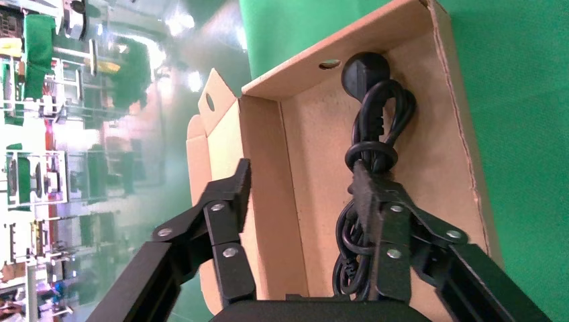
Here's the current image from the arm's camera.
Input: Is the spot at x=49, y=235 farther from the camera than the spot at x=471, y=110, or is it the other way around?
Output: spot at x=49, y=235
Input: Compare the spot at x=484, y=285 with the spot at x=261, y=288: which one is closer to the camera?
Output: spot at x=484, y=285
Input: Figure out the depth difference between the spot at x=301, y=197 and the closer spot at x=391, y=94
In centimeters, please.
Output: 9.7
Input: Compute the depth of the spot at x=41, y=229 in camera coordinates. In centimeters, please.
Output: 467.5
